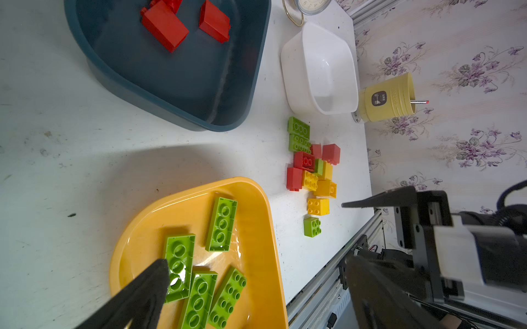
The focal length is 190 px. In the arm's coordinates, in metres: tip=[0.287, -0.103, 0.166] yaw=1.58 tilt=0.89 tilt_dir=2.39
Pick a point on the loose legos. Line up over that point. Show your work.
Loose legos: pixel (309, 179)
Spot straight below the gripper: (168, 224)
Gap right in the picture: about 0.272 m
Gap up in the picture: about 0.055 m
Picture right, in the arm's axes = (cos(yaw), sin(yaw)) = (cos(1.58), sin(1.58)) = (-0.009, 1.000)
Picture up, in the arm's axes = (-sin(yaw), cos(yaw)) = (-1.000, -0.009)
Move = gap right * picture right + gap up * picture up = 0.272 * (-0.009, 1.000) + 0.055 * (-1.000, -0.009) = (-0.057, 0.272) m
Target = tip + move = (0.287, -0.103) + (-0.057, 0.272) = (0.230, 0.169) m
Distance to move = sqrt((-0.057)^2 + 0.272^2) = 0.278 m
Already lined up (within 0.02 m)? 0.278 >= 0.02, so no
